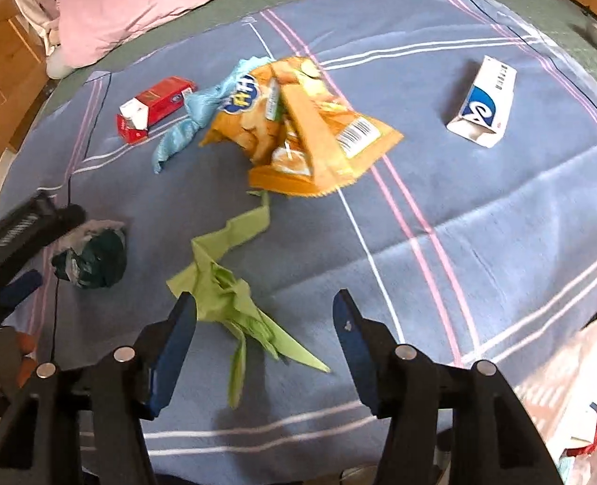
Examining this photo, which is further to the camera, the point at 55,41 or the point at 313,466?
the point at 55,41

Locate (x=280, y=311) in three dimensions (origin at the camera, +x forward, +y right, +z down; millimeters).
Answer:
(176, -11, 42)

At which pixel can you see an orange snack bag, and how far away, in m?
[299,125], 0.169 m

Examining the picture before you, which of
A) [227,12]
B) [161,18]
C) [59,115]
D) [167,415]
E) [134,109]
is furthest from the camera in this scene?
[161,18]

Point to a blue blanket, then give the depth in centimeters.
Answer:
[482,219], 17.5 centimeters

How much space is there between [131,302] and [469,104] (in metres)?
0.325

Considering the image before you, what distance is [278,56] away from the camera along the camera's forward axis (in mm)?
308

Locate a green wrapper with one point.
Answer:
[231, 289]

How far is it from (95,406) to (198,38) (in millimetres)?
548

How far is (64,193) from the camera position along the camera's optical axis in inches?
10.75

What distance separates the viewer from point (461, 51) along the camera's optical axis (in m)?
0.264

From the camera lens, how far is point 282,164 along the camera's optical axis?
177 millimetres

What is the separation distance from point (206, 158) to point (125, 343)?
0.574 ft

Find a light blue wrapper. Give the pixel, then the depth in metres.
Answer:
(189, 120), 0.259 metres

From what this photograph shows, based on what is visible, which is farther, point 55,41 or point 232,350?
point 55,41

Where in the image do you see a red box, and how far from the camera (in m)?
(156, 106), 0.272 m

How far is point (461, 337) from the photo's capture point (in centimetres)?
14.9

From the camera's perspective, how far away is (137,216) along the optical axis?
23.2cm

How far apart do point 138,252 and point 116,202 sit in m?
0.075

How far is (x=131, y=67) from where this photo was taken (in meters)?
0.413

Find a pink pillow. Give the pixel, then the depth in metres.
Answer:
(134,7), 0.468 metres

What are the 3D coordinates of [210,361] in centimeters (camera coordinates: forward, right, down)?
(16.7, -5.4, 7.7)

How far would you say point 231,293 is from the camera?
164 millimetres
